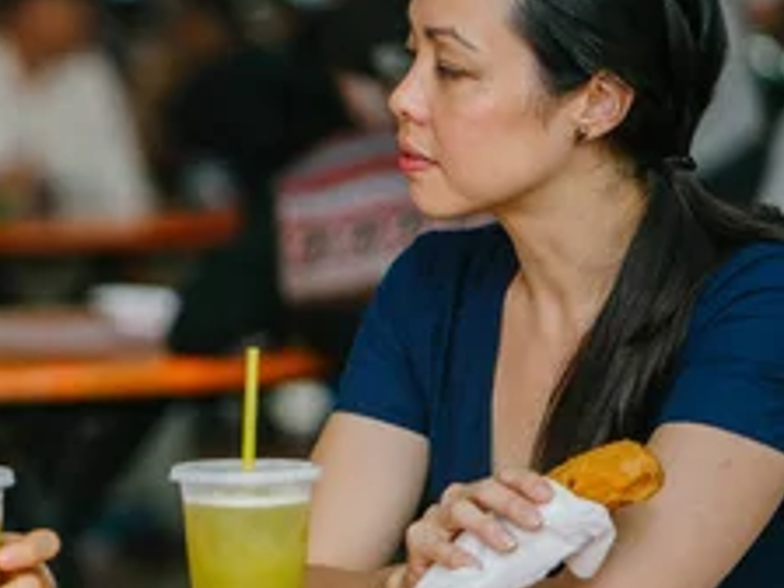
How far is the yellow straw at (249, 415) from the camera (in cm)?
234.6
